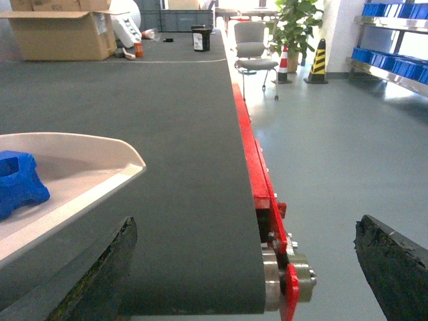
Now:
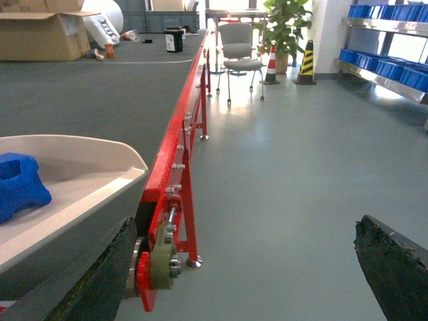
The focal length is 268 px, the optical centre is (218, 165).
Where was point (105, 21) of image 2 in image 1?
[128, 20]
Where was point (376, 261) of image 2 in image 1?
on the gripper
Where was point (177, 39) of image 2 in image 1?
[205, 38]
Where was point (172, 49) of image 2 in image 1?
[200, 48]
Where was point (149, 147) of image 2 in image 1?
[228, 149]
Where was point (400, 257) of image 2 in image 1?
on the gripper
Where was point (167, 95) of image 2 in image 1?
[219, 95]
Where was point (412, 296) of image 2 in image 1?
on the gripper
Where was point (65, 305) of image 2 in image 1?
on the gripper
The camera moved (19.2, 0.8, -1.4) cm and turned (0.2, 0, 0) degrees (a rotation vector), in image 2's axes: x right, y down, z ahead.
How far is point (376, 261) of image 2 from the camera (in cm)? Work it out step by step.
In image 1: it moves with the camera, so can't triangulate
Depth ~ 8.5 cm
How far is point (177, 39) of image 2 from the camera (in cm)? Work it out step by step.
In image 1: (205, 38)
Lens distortion: small
Corrected for the turn = (205, 38) rotated by (-0.2, 0, 0) degrees = (205, 39)
Disparity in x = 205 - 177 = 28 px
Pixels from centre = 205 - 218 = -13 px
Depth = (focal length * move right - pixels from centre * move ahead) / disparity = (268 * 19.2 - (-13) * (-1.4)) / 28 = (5145.6 - 18.2) / 28 = 5127.4 / 28 = 183.1 cm
